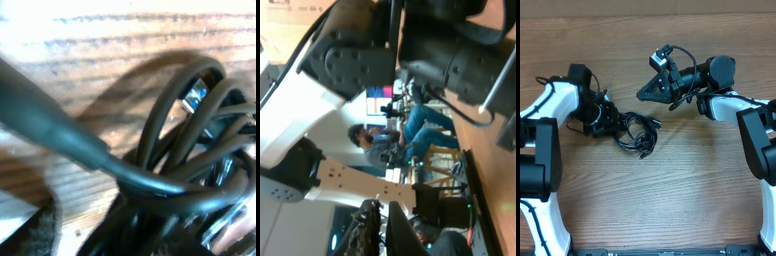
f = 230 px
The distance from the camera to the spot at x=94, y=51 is seven centimetres.
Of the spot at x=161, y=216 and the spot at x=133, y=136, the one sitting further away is the spot at x=133, y=136.
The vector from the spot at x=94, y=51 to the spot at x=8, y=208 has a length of six centimetres.
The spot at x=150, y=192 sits seven centimetres from the camera.
